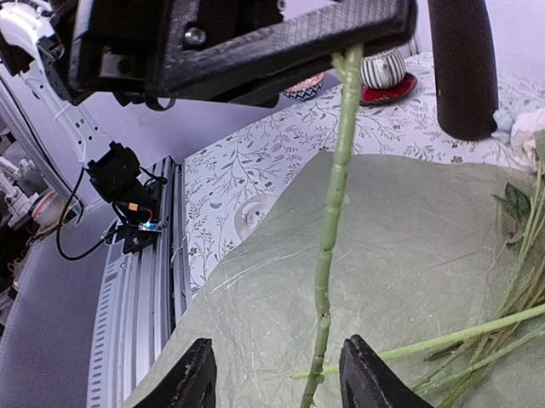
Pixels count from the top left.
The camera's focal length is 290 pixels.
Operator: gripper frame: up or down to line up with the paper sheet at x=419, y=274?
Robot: It's down in the gripper's frame.
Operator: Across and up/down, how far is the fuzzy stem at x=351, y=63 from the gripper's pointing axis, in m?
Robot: You'd move 0.020 m right and 0.091 m up.
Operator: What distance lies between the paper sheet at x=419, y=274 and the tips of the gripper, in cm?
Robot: I'd put it at 19.5 cm.
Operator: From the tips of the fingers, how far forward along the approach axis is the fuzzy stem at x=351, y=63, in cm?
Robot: Still 1.9 cm.
